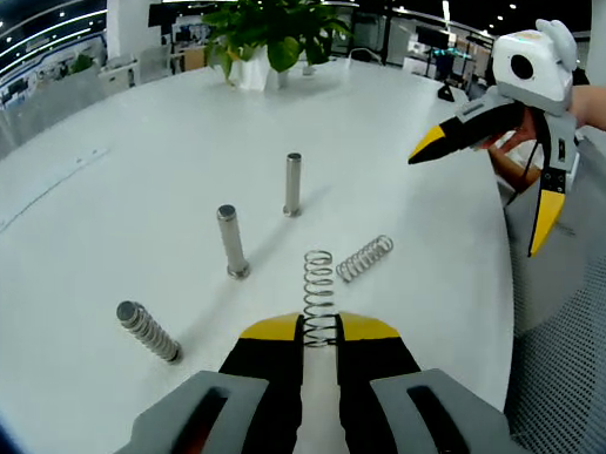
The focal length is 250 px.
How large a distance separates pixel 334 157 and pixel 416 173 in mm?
114

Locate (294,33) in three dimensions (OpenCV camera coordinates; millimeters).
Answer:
(-25, -434, 436)

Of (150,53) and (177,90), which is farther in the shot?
(150,53)

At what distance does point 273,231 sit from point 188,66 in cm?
458.8

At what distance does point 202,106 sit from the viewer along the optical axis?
472 mm

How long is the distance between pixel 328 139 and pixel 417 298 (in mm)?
271

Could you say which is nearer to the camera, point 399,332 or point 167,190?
point 399,332

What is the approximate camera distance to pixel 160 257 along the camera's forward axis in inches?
7.14

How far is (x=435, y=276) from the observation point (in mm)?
182

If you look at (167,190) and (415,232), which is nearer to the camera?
(415,232)

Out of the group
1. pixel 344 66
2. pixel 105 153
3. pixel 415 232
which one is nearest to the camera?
pixel 415 232

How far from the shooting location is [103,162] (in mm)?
288

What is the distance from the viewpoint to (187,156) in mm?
300

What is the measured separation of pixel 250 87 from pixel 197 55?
409.4 centimetres

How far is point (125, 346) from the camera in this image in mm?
122

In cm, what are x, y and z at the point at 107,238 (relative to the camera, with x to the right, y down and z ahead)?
(-19.0, 1.6, 18.7)

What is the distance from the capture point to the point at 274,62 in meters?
0.463

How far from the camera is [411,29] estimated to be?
386.2cm

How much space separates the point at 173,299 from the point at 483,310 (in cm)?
23.9

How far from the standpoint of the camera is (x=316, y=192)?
0.837 feet

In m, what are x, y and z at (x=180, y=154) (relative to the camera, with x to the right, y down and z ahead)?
(-0.173, -0.098, 0.306)

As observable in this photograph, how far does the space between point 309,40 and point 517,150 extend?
0.852m

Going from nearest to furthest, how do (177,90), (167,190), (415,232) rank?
(415,232)
(167,190)
(177,90)
